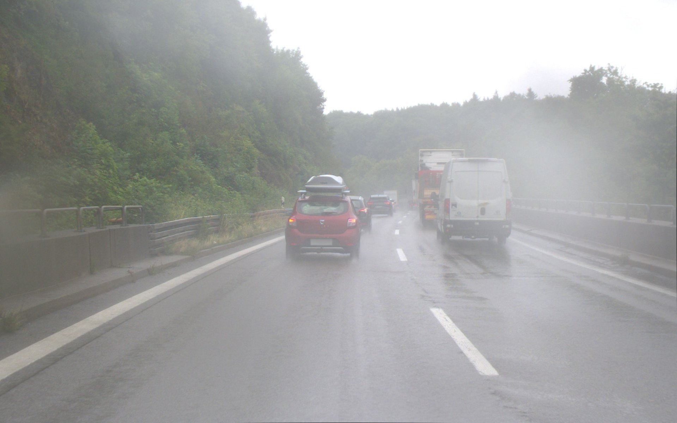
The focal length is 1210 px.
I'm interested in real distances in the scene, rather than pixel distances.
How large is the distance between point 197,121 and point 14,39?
25.3 m

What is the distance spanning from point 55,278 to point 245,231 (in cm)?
1979

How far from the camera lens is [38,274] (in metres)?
16.3

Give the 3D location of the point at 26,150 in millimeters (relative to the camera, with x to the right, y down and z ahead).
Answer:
(-8790, -1600, 34318)

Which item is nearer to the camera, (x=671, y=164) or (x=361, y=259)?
(x=361, y=259)

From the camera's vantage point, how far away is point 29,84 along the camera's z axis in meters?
38.2

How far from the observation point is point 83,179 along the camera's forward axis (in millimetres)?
34140

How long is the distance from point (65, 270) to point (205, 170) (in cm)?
3425

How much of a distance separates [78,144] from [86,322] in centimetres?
2582

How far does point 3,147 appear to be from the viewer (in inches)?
1349

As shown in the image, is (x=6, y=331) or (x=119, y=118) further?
(x=119, y=118)

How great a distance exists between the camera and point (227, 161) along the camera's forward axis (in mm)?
60961

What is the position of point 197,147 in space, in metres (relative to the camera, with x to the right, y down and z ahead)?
(-6.27, -2.68, 54.71)

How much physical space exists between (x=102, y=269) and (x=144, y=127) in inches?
950

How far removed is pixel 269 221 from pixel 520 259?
1387cm

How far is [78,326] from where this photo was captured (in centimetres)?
1348

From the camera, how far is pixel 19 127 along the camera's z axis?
111 ft

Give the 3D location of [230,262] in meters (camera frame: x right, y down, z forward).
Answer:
(-2.30, 1.18, 26.28)

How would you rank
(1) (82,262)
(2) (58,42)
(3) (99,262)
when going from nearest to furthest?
(1) (82,262)
(3) (99,262)
(2) (58,42)

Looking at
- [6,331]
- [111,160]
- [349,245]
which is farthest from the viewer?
[111,160]

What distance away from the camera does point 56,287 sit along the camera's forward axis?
17028 millimetres

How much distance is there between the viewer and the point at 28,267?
1584cm
